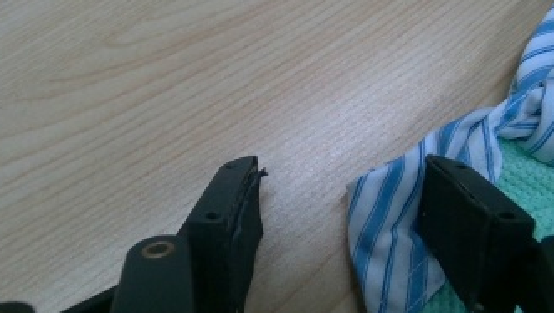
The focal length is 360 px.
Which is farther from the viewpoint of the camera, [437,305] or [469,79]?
[469,79]

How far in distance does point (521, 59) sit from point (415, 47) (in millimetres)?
34

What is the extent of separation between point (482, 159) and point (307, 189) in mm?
49

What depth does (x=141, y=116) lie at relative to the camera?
0.12 metres

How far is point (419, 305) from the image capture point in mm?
87

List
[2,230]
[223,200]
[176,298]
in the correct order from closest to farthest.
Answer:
1. [176,298]
2. [223,200]
3. [2,230]

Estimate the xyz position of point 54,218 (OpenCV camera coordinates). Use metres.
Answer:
(-0.064, 0.018, 0.109)

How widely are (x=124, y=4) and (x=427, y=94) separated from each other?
0.11 meters

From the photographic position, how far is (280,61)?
0.12m

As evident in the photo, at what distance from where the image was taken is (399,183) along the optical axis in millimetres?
90

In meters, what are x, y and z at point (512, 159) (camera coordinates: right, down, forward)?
(0.073, 0.001, 0.107)

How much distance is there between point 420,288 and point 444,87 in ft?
0.23

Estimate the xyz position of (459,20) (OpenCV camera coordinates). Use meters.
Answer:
(0.067, -0.050, 0.130)

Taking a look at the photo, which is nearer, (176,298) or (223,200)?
(176,298)

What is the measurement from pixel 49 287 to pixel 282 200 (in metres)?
0.07

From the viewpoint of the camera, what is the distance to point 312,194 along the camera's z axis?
110 mm

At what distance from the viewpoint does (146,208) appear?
0.359ft

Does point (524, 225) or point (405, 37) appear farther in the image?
point (405, 37)

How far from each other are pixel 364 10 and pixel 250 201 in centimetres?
8.7

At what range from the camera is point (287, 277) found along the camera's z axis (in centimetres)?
10.3

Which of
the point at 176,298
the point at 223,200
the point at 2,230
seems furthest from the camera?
the point at 2,230

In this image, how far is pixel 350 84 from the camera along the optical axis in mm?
122

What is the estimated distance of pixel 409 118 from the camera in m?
0.12
